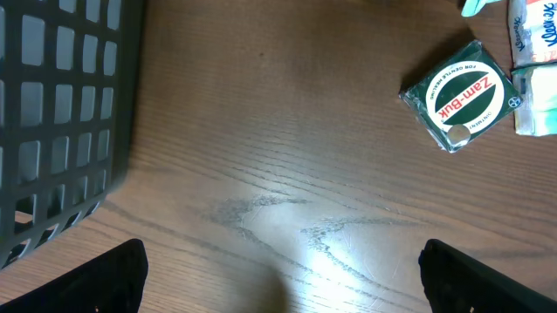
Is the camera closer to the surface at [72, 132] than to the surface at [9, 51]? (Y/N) N
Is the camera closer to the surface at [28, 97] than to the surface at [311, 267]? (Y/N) Y
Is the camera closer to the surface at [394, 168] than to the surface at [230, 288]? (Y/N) Y
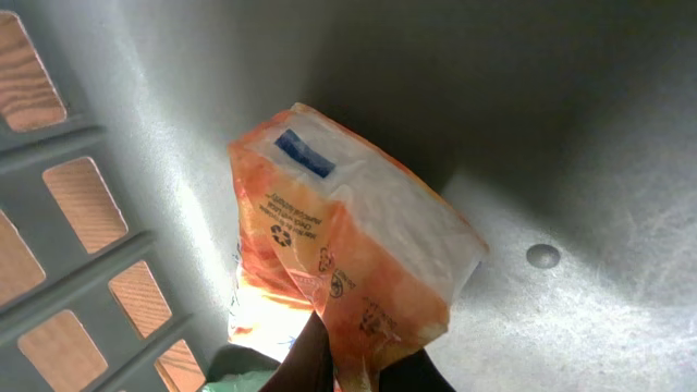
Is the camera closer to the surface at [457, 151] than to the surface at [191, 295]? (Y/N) Y
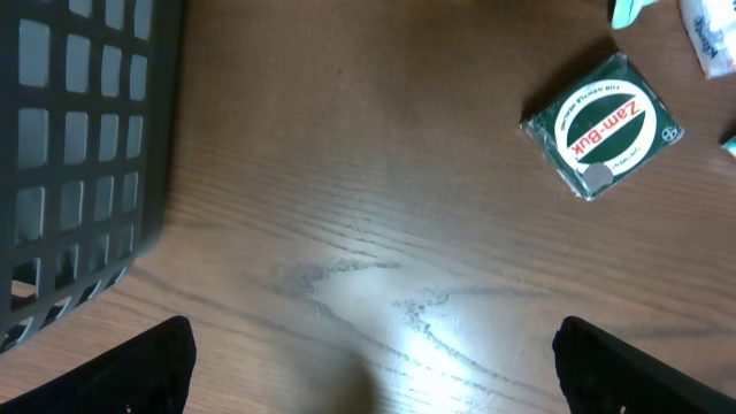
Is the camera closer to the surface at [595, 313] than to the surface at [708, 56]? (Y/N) N
